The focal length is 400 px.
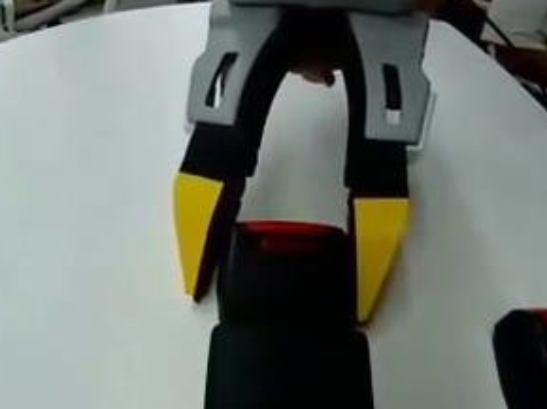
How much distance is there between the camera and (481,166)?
9.77 inches

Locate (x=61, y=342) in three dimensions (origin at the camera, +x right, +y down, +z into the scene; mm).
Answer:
(-89, 52, 142)

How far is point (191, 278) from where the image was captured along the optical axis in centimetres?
15.8

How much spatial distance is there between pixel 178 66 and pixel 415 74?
0.813 ft

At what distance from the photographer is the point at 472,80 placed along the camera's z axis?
0.373 m

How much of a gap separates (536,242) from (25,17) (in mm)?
2699

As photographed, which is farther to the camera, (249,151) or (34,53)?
(34,53)

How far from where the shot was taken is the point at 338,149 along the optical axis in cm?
24.5

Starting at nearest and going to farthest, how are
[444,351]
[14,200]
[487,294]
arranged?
[444,351] → [487,294] → [14,200]

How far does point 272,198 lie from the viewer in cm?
20.8

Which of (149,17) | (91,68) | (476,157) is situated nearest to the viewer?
(476,157)

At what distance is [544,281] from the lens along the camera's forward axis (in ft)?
0.578

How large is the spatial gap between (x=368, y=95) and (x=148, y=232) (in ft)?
0.389

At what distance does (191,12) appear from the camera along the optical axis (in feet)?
1.639

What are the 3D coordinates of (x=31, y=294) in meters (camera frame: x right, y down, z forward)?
(-0.113, 0.036, 0.159)

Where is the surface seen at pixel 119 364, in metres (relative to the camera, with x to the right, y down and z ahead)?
(-0.060, 0.059, 0.136)

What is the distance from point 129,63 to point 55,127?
119 millimetres

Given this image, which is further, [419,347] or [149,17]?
[149,17]

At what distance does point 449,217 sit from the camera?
20.6 centimetres

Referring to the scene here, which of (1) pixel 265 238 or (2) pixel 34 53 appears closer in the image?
(1) pixel 265 238

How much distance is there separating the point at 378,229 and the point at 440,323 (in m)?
0.053

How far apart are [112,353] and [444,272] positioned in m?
0.152

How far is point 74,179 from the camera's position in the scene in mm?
221
